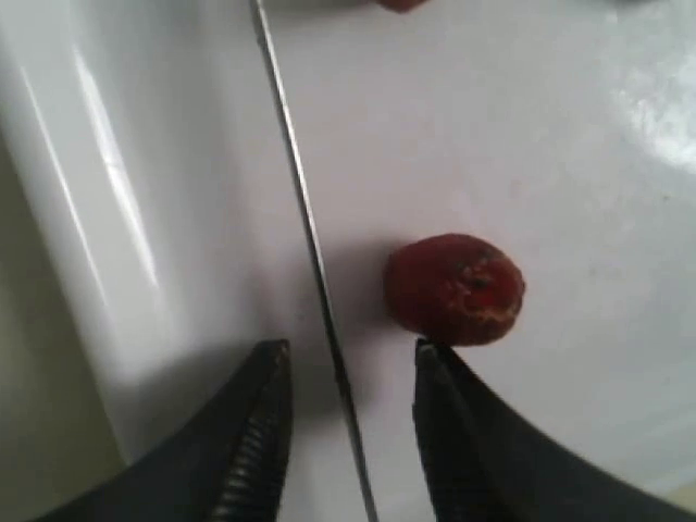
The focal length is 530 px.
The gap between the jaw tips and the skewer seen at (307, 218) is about 1.5 inches.
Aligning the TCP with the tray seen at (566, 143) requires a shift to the right.
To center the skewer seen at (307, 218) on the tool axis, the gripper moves 0.4 inches to the left and 1.3 inches up.
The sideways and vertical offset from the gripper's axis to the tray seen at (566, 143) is 2.0 inches to the right and 1.9 inches up.
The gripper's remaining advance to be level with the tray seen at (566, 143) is 1.1 inches.
